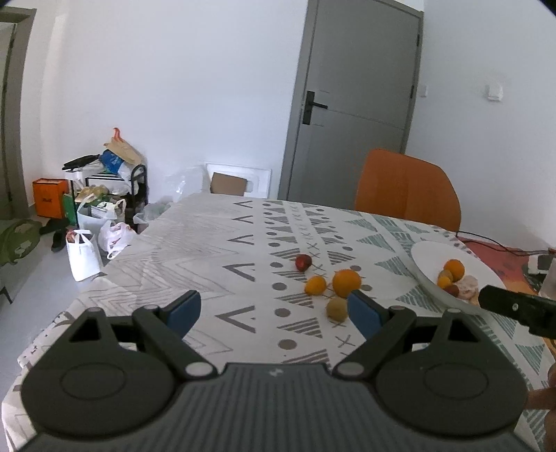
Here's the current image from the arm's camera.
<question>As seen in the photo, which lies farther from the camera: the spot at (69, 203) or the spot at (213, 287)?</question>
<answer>The spot at (69, 203).</answer>
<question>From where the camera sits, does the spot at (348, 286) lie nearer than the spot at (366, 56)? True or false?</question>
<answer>True.</answer>
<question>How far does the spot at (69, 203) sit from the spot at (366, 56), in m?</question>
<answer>2.51 metres.</answer>
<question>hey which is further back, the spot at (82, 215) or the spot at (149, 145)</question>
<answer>The spot at (149, 145).</answer>
